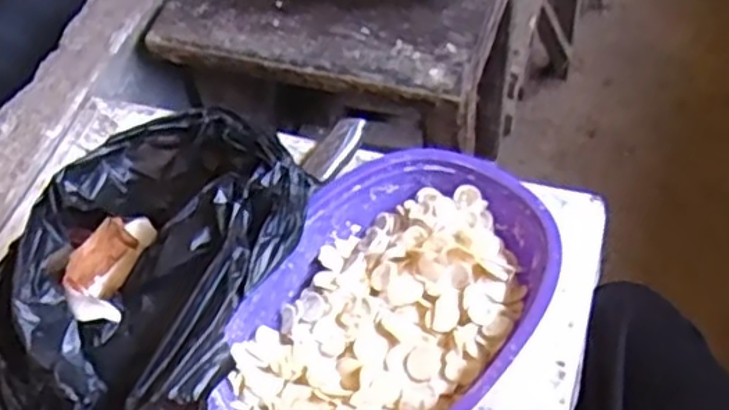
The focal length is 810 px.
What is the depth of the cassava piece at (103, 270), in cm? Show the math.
Edges: (124, 220), (79, 323)
Physical span ≈ 9.0 cm
Apparent span = √((124 − 79)² + (323 − 220)²) = 112 px
Distance = focal length × physical span ÷ apparent span = 810 × 9.0 ÷ 112 = 65.1 cm
